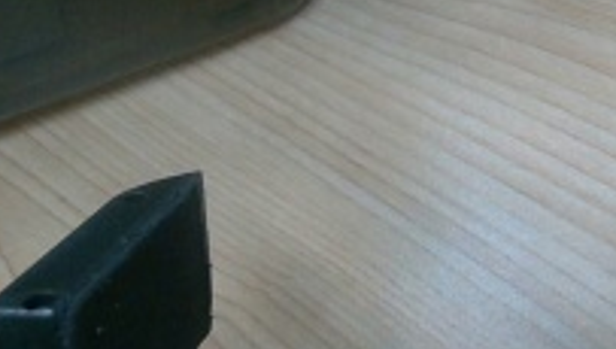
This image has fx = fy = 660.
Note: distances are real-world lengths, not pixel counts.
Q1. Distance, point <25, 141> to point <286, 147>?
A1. 3in

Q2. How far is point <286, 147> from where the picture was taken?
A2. 6in

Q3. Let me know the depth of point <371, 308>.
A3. 5in

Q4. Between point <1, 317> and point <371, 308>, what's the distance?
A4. 3in

